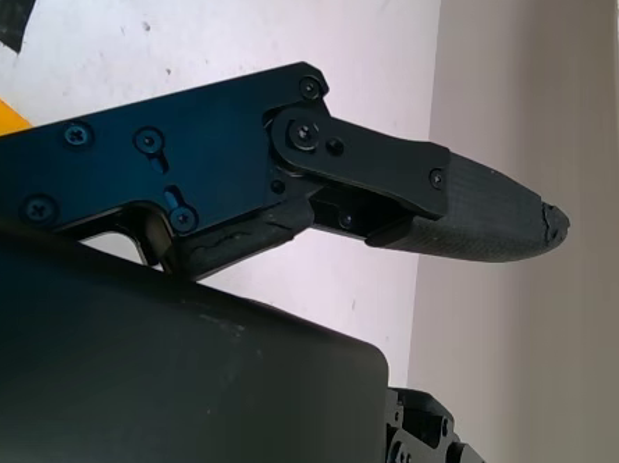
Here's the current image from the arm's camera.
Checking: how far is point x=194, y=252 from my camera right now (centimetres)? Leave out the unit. 8.5
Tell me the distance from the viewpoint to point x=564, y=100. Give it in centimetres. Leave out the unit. 90.6
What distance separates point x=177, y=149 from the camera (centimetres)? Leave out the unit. 8.4
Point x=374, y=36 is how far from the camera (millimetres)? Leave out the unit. 589
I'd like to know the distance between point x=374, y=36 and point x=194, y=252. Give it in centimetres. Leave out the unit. 55.6
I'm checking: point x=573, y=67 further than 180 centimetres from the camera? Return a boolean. False
